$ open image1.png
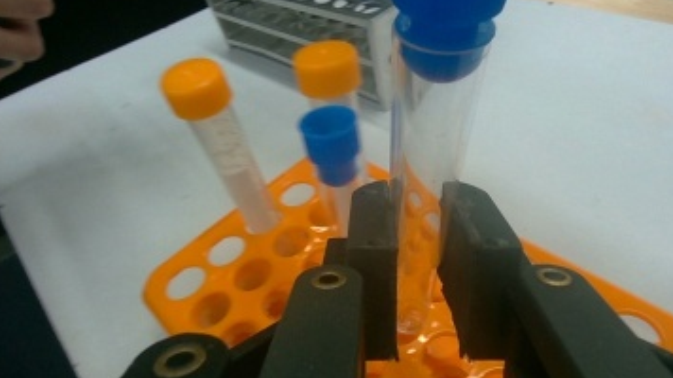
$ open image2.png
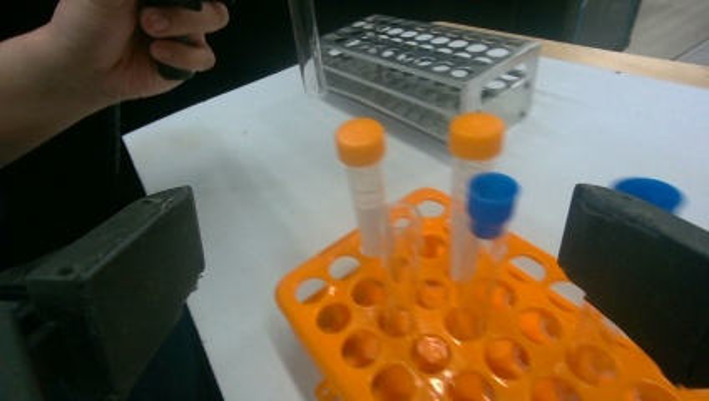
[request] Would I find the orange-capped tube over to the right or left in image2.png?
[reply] Right
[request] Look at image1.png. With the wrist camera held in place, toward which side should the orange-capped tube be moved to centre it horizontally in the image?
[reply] Right
